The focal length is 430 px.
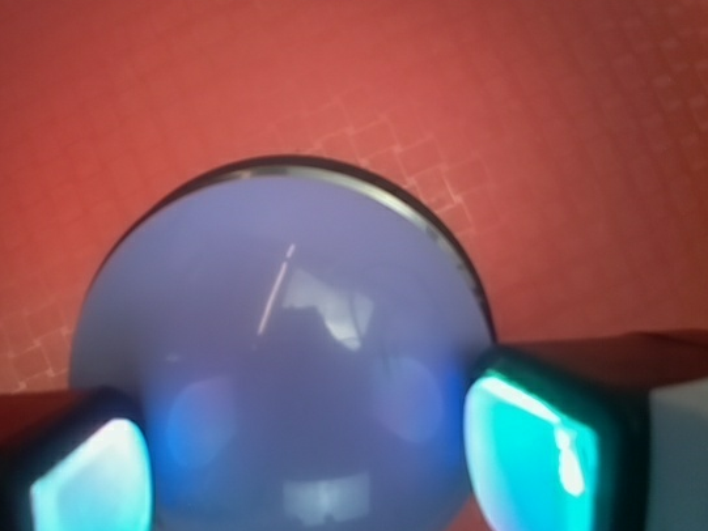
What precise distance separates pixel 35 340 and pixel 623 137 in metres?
0.150

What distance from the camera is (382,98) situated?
10.1 centimetres

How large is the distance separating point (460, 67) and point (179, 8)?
0.069 metres

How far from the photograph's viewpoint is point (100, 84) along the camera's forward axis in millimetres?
94

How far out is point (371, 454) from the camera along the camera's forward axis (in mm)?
77

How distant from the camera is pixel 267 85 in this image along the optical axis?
98 millimetres

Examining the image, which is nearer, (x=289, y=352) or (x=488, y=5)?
(x=289, y=352)

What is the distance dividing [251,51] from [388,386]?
8.1cm

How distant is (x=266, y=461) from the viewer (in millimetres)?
76

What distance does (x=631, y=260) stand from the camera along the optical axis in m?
0.108

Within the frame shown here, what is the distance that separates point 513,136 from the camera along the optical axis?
10.5cm

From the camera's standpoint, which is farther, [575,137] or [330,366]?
[575,137]

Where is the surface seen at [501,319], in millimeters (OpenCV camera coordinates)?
(35, 13, 104)

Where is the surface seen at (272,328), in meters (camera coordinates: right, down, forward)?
(-0.014, 0.011, 0.076)

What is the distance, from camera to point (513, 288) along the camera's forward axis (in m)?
0.104

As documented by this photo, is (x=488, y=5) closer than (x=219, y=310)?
No

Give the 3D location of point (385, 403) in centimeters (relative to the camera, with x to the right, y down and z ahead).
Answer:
(0.6, 2.5, 7.8)

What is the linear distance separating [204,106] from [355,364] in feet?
0.222

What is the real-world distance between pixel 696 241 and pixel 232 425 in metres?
0.120

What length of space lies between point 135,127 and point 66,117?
0.057ft

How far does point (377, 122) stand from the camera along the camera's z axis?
0.332 ft
